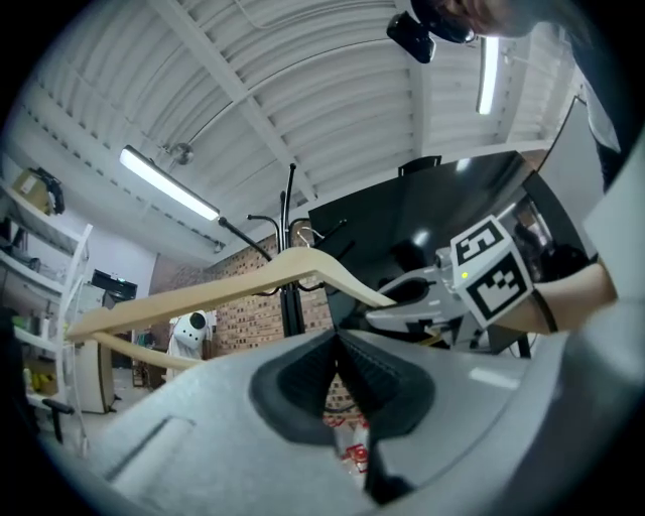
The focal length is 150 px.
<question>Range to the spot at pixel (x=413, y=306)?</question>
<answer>15.3 centimetres.</answer>
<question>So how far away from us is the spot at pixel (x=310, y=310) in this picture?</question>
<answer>127.7 centimetres.</answer>
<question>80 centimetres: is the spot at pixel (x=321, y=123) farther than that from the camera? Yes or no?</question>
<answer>Yes.</answer>
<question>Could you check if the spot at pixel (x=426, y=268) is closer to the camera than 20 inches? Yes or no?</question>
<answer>Yes.</answer>
